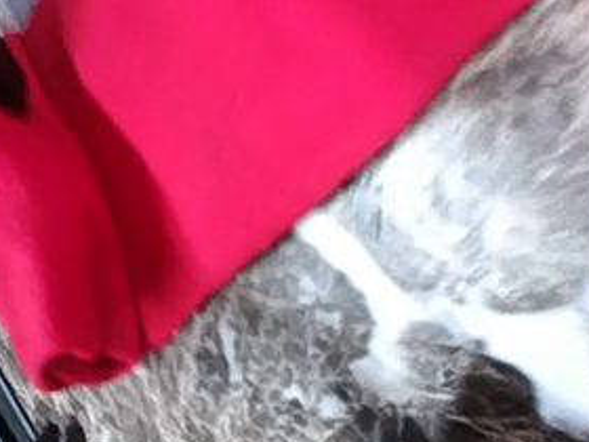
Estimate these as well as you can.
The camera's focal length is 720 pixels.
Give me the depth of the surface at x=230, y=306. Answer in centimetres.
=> 12.3 centimetres
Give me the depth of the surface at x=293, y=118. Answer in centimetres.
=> 10.8 centimetres
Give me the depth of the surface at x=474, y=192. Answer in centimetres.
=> 9.5 centimetres
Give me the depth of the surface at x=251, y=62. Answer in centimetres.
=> 11.0 centimetres
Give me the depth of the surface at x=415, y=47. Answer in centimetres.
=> 9.5 centimetres
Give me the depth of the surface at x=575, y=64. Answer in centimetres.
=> 8.4 centimetres
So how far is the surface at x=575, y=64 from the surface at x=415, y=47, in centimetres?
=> 2.2 centimetres
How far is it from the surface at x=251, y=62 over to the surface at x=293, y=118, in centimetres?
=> 1.2 centimetres
